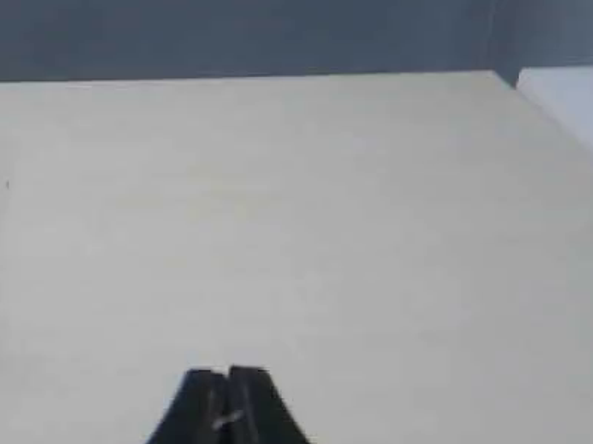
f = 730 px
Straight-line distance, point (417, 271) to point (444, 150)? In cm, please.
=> 15.9
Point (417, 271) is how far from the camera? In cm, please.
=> 44.1
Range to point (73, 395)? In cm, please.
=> 34.0
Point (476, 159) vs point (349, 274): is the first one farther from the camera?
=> Yes.
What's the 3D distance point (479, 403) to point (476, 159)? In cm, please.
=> 24.6
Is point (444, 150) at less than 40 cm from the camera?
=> No.
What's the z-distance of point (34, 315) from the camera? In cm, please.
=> 38.2
